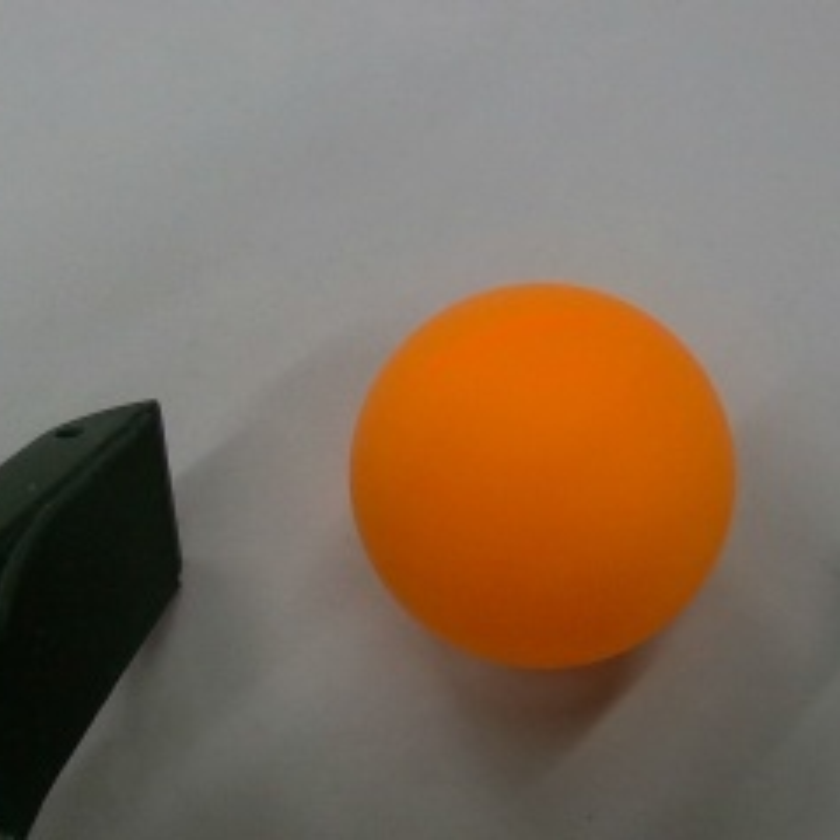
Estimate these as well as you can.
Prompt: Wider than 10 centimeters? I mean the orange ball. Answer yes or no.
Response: no

